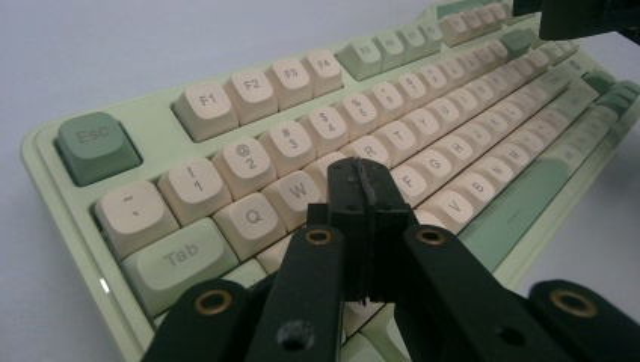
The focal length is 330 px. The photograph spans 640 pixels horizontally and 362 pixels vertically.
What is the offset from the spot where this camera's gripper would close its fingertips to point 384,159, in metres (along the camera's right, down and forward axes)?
(0.017, -0.011, 0.023)

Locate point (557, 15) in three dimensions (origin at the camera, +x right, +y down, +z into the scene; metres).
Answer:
(0.102, -0.071, 0.140)

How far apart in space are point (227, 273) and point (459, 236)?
0.09m

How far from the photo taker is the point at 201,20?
0.20 meters

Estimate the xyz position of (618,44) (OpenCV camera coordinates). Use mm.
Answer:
(352, -162, 384)

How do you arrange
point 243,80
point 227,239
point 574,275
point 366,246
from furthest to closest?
point 574,275 → point 243,80 → point 227,239 → point 366,246

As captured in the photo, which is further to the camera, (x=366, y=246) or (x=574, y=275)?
(x=574, y=275)

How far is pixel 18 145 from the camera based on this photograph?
5.10 inches

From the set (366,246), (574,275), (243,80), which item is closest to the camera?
(366,246)

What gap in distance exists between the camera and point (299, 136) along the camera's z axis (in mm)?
123

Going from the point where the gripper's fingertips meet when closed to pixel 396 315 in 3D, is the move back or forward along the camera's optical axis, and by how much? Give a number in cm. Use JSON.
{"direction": "back", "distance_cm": 3.1}

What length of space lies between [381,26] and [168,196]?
8.86 inches

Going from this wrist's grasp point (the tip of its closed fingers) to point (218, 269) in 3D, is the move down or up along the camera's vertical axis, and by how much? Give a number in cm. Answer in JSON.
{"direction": "down", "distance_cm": 2.3}

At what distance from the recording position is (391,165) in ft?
0.46

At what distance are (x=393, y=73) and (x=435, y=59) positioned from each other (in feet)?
0.13

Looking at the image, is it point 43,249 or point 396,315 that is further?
point 43,249

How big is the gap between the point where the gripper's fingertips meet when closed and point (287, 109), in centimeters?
4.8

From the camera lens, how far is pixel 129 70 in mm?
166

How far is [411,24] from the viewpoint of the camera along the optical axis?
188 mm

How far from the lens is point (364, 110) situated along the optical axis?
141mm

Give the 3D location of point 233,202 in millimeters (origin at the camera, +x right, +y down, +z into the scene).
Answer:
(-29, 7, 110)

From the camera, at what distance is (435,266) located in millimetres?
63

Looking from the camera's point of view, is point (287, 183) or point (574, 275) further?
point (574, 275)

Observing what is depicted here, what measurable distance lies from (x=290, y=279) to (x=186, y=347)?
0.78 inches

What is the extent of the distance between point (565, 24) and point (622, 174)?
6.68 inches

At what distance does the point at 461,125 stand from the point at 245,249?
0.421 feet

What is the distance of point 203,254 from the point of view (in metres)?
0.09
